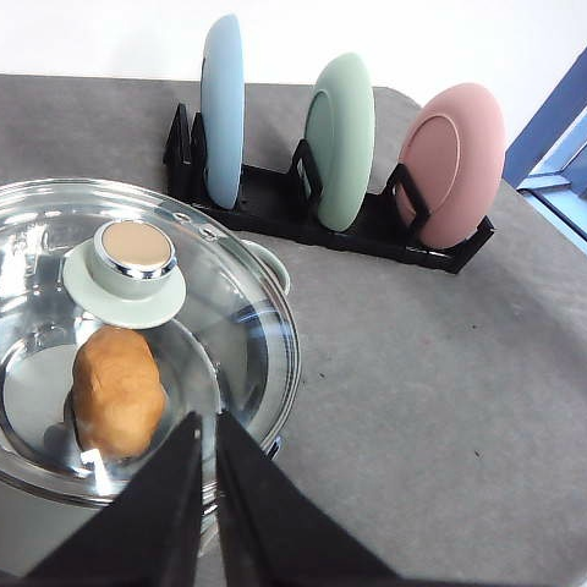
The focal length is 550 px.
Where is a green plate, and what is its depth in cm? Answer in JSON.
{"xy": [340, 116], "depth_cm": 58.2}
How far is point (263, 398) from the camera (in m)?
0.357
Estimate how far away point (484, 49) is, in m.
1.197
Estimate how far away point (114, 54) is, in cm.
79.7
